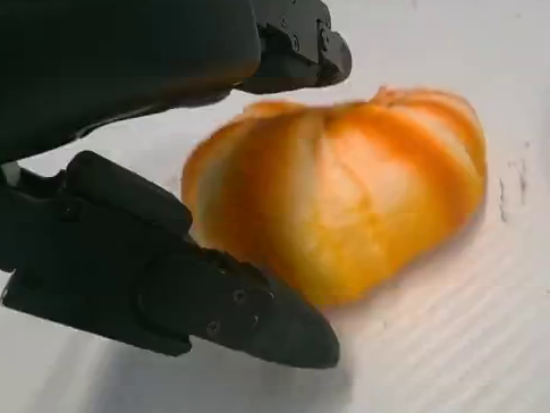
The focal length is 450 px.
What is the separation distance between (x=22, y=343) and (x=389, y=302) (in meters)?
0.16

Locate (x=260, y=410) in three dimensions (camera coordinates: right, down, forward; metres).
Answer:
(-0.005, 0.064, 0.142)

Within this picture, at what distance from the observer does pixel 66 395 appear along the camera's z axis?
0.556 ft

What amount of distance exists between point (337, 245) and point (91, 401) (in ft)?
0.35

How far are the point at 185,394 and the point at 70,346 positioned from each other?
63 millimetres

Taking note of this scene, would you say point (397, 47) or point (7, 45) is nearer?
point (7, 45)

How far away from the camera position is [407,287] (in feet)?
0.50

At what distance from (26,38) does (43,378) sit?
6.52 inches

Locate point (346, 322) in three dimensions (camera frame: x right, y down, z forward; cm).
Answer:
(2.4, 3.9, 15.2)

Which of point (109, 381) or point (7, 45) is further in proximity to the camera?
point (109, 381)

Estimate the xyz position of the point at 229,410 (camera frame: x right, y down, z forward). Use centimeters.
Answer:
(-1.5, 6.5, 14.5)

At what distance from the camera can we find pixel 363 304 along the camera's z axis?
6.06 inches

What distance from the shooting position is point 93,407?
0.16 meters

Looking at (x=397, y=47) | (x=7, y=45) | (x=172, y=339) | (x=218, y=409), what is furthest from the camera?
(x=397, y=47)

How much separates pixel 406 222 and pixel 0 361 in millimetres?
179

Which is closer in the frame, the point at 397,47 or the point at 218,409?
the point at 218,409

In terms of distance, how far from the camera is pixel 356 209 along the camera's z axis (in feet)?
0.44

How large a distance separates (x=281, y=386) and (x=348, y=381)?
0.070 feet

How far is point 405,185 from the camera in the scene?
138 mm

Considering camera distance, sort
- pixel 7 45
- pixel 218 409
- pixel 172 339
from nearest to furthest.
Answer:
pixel 7 45 → pixel 172 339 → pixel 218 409

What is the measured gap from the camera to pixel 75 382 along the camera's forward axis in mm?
172

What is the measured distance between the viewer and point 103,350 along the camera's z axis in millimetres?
179

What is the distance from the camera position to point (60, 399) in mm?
169
